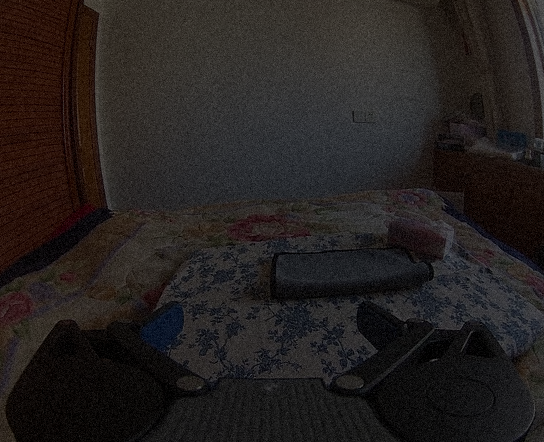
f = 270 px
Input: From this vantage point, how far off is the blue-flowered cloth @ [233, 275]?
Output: 54.2 cm
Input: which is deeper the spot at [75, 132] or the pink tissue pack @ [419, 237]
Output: the spot at [75, 132]
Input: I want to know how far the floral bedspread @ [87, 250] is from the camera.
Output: 65.0 cm
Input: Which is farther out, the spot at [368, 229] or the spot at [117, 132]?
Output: the spot at [117, 132]
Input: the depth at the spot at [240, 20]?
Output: 152.0 cm
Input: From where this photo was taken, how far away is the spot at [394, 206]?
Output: 103.3 cm
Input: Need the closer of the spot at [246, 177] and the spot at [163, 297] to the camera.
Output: the spot at [163, 297]
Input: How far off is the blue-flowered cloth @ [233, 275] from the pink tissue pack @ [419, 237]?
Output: 43.9 cm
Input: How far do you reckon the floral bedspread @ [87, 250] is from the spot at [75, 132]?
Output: 52.3 cm
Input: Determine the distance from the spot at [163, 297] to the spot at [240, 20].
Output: 189.9 cm
